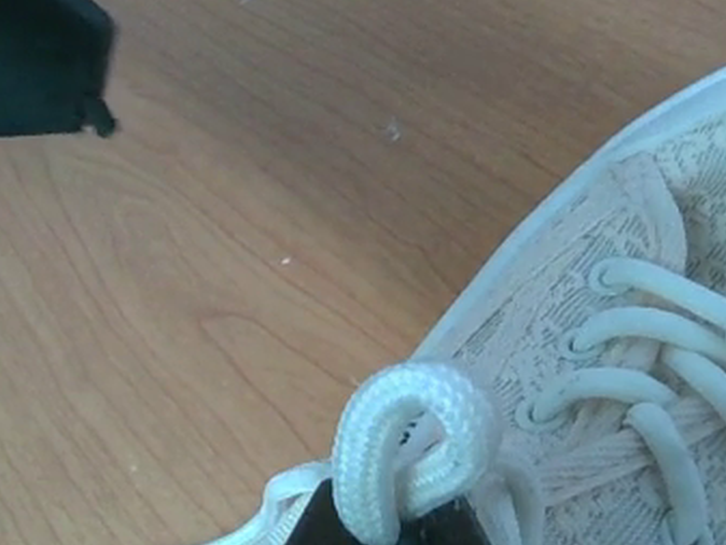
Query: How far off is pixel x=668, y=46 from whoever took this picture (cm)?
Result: It's roughly 22.9cm from the lens.
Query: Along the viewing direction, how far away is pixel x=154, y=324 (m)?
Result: It's 0.254m away.
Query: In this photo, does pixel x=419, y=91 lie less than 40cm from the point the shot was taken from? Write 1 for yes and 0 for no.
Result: 1
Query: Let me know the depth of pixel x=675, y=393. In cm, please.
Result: Roughly 13.7cm from the viewpoint.
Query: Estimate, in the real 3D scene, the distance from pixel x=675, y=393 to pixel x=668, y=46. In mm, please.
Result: I get 128mm.
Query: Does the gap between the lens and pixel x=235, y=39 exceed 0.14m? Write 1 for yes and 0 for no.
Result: 1
